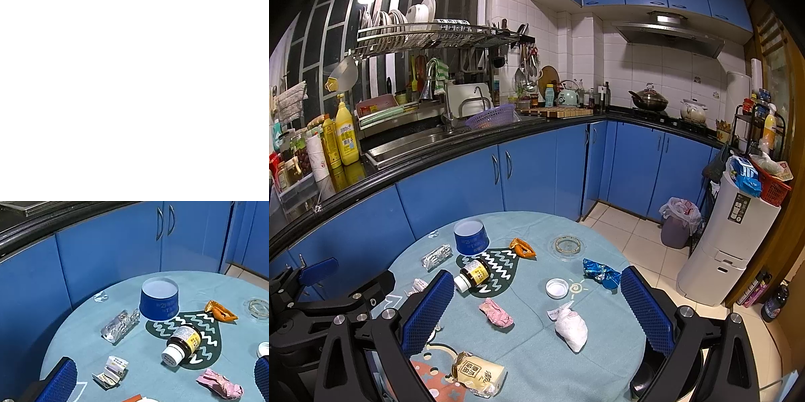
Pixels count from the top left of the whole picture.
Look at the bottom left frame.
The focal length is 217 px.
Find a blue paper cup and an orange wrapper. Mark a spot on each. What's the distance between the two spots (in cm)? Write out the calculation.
Blue paper cup: at (159, 303), depth ~ 39.3 cm
Orange wrapper: at (220, 312), depth ~ 43.2 cm
Offset across the image ~ 12.4 cm
Depth offset = 43.2 - 39.3 = 3.9 cm
Total distance = sqrt(offset across the image**2 + depth offset**2) = sqrt(12.4**2 + 3.9**2) = 13.0 cm
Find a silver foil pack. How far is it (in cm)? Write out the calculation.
Position in the image: (119, 325)
Opposite edges: (105, 339), (138, 310)
Size in the image = sqrt((138 - 105)**2 + (339 - 310)**2) = 44 px
True size ~ 8.0 cm
Distance from the camera = focal length * true size / size in the image = 217 * 8.0 / 44 = 39.5 cm
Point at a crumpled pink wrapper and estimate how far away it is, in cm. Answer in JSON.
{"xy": [219, 387], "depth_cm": 29.2}
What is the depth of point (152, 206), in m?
0.589
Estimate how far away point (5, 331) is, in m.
0.343
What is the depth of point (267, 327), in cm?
41.1
